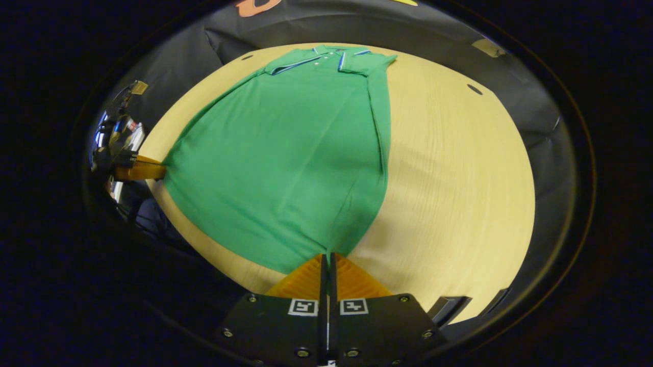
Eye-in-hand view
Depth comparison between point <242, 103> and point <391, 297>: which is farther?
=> point <242, 103>
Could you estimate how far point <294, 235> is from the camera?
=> 151 mm
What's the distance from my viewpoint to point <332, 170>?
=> 170 mm
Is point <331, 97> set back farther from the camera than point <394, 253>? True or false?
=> true
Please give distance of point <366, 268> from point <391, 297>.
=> 70 mm
